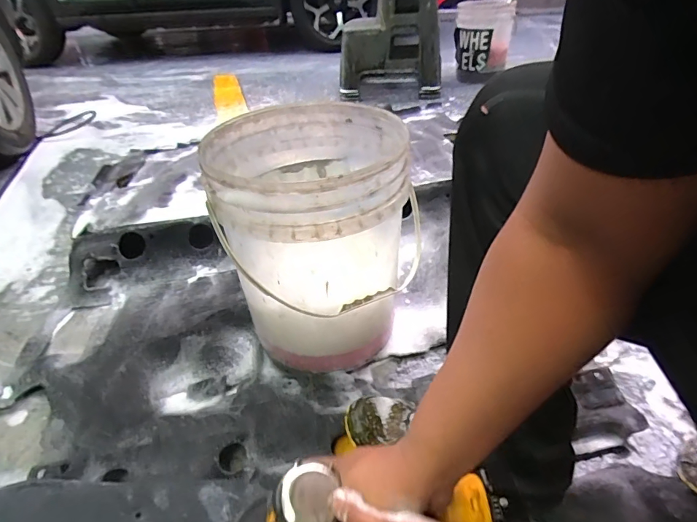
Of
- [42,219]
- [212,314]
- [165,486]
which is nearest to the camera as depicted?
[165,486]

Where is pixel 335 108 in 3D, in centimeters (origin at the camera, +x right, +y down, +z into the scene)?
(-2.3, -25.6, 71.2)

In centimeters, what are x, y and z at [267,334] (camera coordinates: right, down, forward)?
(-13.5, 12.3, 70.4)

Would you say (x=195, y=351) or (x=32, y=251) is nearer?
(x=195, y=351)

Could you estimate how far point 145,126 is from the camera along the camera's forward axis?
1.947 meters

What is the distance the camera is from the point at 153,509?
1.656 ft

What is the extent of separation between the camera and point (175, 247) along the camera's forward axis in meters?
1.008

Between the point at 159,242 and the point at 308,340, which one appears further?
the point at 159,242

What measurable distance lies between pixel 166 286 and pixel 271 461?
1.760 feet

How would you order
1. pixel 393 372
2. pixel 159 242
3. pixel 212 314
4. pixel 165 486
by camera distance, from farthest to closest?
pixel 159 242 → pixel 212 314 → pixel 393 372 → pixel 165 486

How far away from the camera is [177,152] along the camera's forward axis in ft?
5.010

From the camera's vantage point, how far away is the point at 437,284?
0.917 meters

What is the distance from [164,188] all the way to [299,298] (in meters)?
0.904

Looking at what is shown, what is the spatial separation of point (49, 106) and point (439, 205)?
2290 millimetres

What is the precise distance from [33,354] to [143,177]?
2.395 ft

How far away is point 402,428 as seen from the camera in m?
0.584

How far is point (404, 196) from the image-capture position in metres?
0.591

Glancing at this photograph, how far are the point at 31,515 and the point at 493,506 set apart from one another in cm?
50.0

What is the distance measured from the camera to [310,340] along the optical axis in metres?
0.664

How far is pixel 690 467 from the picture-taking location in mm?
569

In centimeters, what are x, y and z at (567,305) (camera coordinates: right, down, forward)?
(15.6, 3.2, 30.2)

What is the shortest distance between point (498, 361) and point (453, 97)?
2.057 m

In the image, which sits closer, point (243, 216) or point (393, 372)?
point (243, 216)
